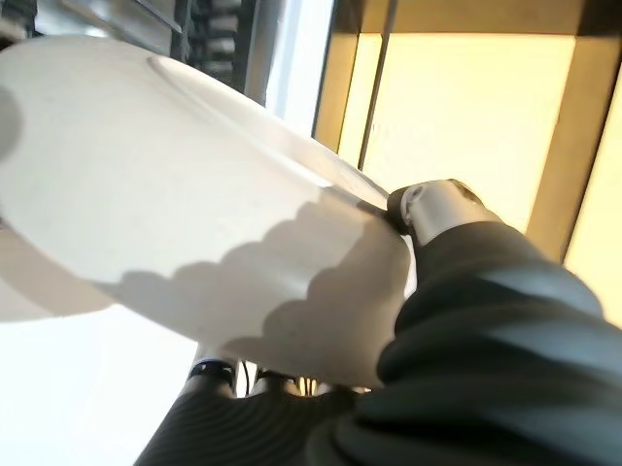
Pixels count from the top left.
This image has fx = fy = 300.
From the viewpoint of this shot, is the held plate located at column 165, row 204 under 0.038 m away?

no

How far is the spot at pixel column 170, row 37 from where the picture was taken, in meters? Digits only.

0.253

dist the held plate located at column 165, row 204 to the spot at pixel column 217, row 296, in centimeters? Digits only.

2.7

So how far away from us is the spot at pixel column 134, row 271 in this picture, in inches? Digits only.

2.9

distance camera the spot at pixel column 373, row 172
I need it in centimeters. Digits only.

37.8

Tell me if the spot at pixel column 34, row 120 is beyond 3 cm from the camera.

yes

